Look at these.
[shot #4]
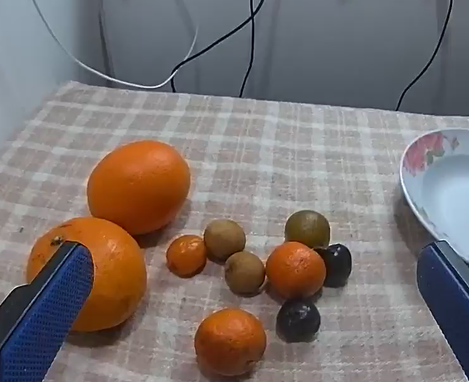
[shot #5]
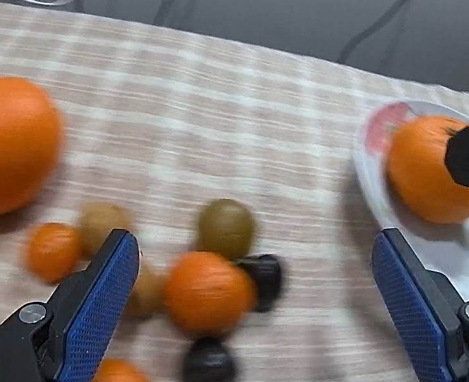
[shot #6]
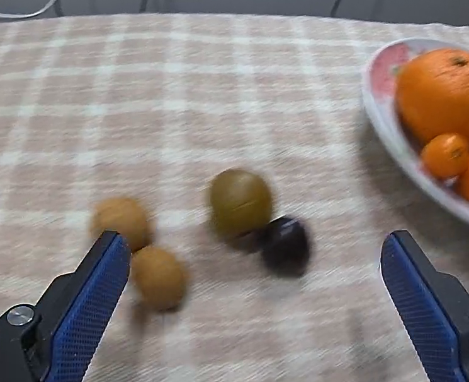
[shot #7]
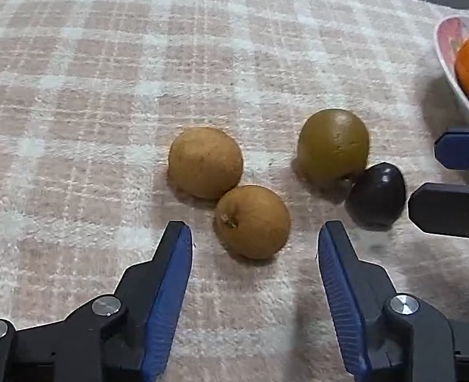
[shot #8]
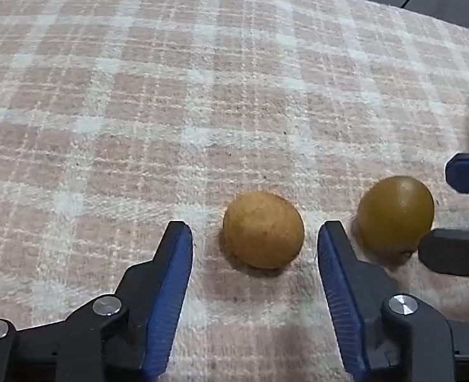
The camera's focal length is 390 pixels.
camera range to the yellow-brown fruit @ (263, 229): 13.1 centimeters
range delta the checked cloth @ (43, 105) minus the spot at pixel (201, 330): 3.5 centimeters
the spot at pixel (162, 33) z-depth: 20.0 centimeters
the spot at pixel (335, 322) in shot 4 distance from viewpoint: 22.7 centimeters
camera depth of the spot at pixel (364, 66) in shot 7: 22.3 centimeters
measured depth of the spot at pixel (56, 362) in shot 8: 7.2 centimeters
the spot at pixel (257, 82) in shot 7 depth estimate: 19.5 centimeters
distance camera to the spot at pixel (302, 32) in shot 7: 22.9 centimeters
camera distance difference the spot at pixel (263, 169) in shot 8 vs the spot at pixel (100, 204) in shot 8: 2.2 centimeters
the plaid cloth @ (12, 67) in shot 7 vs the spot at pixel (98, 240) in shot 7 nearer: The spot at pixel (98, 240) in shot 7
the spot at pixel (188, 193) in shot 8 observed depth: 15.5 centimeters
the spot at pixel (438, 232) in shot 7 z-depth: 12.0 centimeters
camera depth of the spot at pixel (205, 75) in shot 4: 58.1 centimeters
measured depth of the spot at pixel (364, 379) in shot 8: 6.9 centimeters
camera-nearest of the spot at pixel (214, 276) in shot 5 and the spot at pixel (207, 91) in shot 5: The spot at pixel (214, 276) in shot 5
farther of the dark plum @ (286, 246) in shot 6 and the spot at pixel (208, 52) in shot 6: The spot at pixel (208, 52) in shot 6
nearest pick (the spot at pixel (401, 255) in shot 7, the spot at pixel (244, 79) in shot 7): The spot at pixel (401, 255) in shot 7
